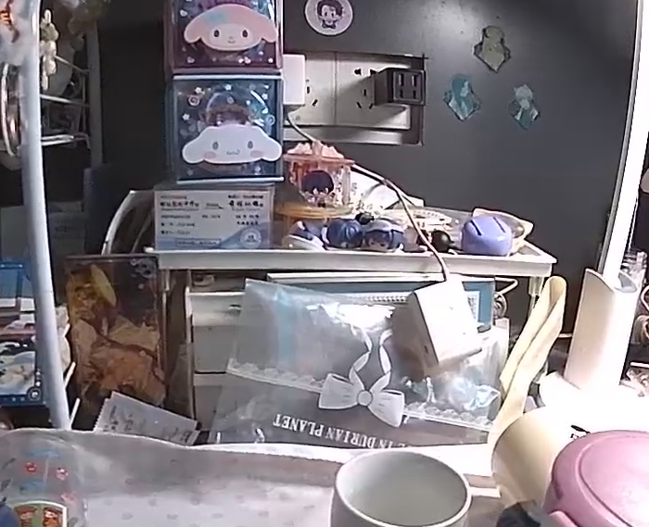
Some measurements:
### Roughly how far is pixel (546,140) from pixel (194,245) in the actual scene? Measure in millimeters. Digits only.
438

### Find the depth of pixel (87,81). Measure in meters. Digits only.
0.511

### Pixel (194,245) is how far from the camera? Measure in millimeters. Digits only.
438

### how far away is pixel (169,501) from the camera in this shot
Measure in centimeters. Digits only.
35.9

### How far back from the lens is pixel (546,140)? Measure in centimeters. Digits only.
63.4

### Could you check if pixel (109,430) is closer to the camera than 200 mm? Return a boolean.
false

